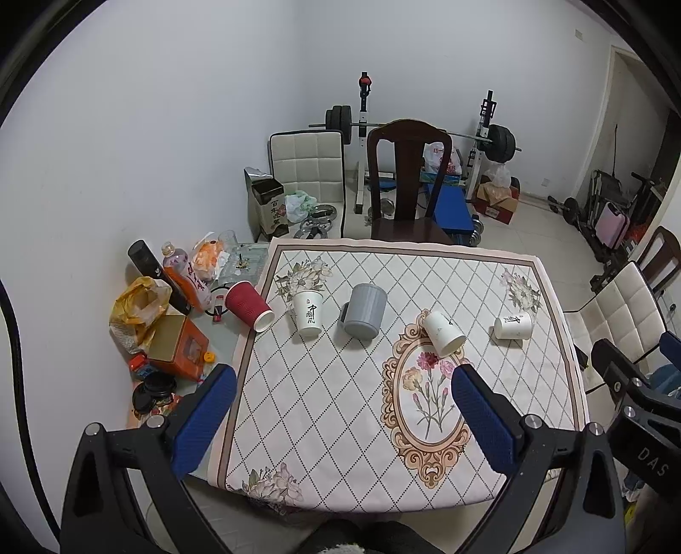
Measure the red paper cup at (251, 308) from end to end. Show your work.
Real span: about 13.2 cm
Endpoints: (230, 287), (269, 326)
Apparent span = sqrt((269 - 230)^2 + (326 - 287)^2) = 55 px
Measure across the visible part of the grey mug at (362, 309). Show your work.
Real span: about 12.2 cm
Endpoints: (355, 337), (370, 283)
Apparent span = sqrt((370 - 355)^2 + (337 - 283)^2) = 56 px
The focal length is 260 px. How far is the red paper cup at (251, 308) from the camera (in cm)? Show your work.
Depth = focal length * real span / apparent span = 260 * 13.2 / 55 = 62.4 cm
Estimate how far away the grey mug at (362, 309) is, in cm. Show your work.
Depth = focal length * real span / apparent span = 260 * 12.2 / 56 = 56.6 cm
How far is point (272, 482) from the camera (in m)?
0.39
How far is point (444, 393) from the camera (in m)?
0.50
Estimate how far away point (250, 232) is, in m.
1.19
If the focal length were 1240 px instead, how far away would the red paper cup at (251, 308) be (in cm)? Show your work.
Depth = focal length * real span / apparent span = 1240 * 13.2 / 55 = 297.6 cm
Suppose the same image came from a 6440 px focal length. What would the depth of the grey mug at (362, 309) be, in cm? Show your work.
Depth = focal length * real span / apparent span = 6440 * 12.2 / 56 = 1403.0 cm
